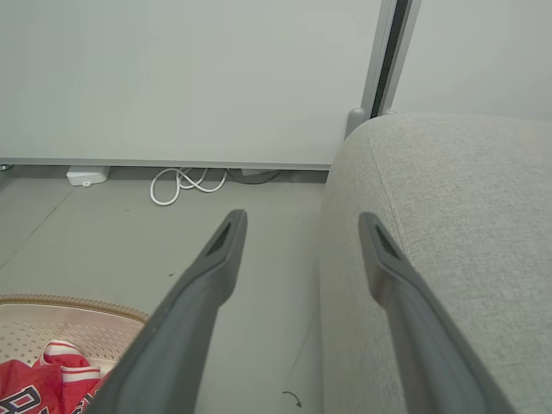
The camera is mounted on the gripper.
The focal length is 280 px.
The camera depth at the surface at x=138, y=135 is 70.8 centimeters.
The camera depth at the surface at x=141, y=284 is 57.0 centimeters.
The camera depth at the surface at x=361, y=160 is 32.8 centimeters.
The camera depth at the surface at x=220, y=76 is 60.4 centimeters.
The camera depth at the surface at x=508, y=33 is 50.5 centimeters.
The camera depth at the surface at x=486, y=256 is 17.7 centimeters.
Looking through the camera, the surface at x=250, y=261 is about 60.9 centimeters away.
The straight-line distance between the surface at x=486, y=256 and the surface at x=138, y=135 is 74.2 centimeters.
